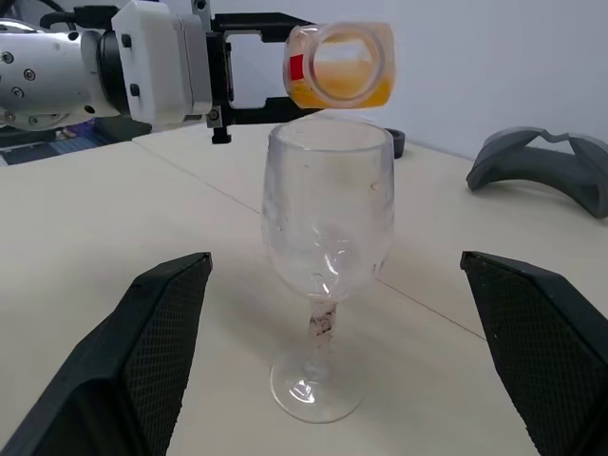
> What's the camera depth reading for the surface at (179, 103) in centimetres? Answer in a sentence.
The surface at (179, 103) sits about 19.5 centimetres away.
> What's the camera depth reading for the surface at (174, 88) in centimetres? Answer in a sentence.
The surface at (174, 88) sits about 19.2 centimetres away.
> What's the camera depth reading for the surface at (581, 161) in centimetres? Answer in a sentence.
The surface at (581, 161) sits about 48.4 centimetres away.
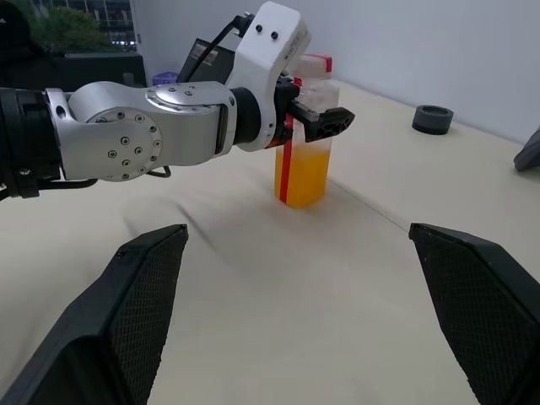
> What's the camera depth reading for the bottle at (305, 173) in centimetres? Answer in a sentence.
The bottle at (305, 173) sits about 38.3 centimetres away.
> What's the camera depth reading for the surface at (140, 325) in centimetres? Answer in a sentence.
The surface at (140, 325) sits about 6.7 centimetres away.
> What's the camera depth reading for the surface at (369, 216) in centimetres? Answer in a sentence.
The surface at (369, 216) sits about 38.8 centimetres away.
